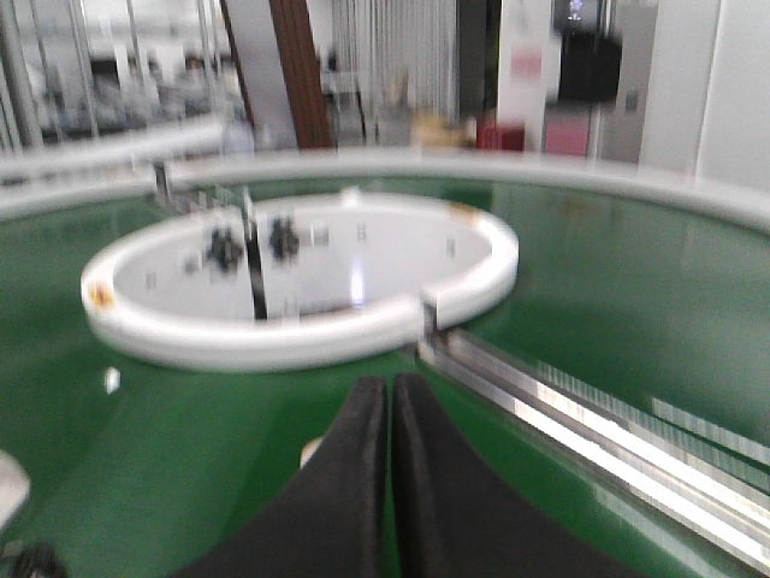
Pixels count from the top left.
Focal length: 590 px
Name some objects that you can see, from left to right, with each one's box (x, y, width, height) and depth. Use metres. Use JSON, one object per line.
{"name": "white plastic part", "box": [0, 450, 30, 80], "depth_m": 0.483}
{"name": "white plastic part", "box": [82, 190, 437, 181], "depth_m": 1.190}
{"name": "white plastic part", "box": [103, 367, 17, 28], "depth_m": 0.654}
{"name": "black plastic part", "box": [206, 228, 38, 45], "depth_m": 1.078}
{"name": "black plastic part", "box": [245, 222, 22, 97], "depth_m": 1.131}
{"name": "black plastic part", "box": [270, 218, 30, 45], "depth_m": 1.153}
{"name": "metal rail", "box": [419, 330, 351, 244], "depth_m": 0.454}

